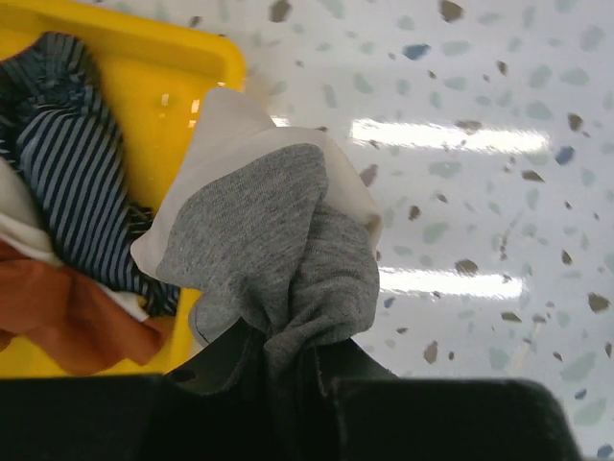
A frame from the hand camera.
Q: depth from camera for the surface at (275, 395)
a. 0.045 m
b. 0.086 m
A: b. 0.086 m
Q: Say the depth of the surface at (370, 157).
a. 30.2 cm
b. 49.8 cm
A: a. 30.2 cm
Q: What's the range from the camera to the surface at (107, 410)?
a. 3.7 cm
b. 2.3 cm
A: a. 3.7 cm
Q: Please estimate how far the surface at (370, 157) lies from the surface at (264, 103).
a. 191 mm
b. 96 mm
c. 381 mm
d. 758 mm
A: b. 96 mm
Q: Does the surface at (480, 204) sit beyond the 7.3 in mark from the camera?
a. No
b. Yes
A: b. Yes
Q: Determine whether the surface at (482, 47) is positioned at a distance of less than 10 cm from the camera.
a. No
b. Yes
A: a. No
